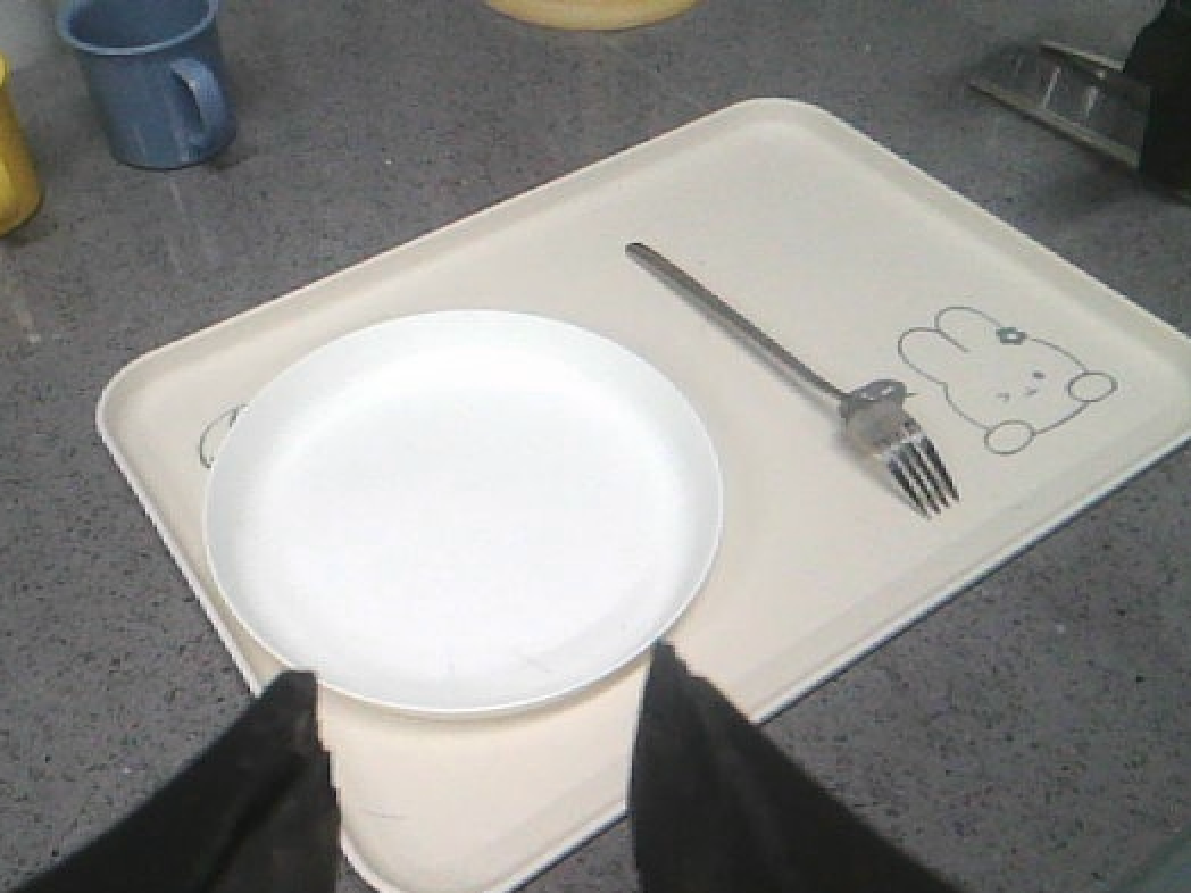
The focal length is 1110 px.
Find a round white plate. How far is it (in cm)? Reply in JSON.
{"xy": [462, 516], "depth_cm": 40.7}
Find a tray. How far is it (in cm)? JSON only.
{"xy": [1048, 385], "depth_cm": 44.1}
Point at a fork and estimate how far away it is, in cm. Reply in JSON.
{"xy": [883, 430], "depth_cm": 41.0}
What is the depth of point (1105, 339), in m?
0.46
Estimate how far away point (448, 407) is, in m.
0.44
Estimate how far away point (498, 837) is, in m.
0.33
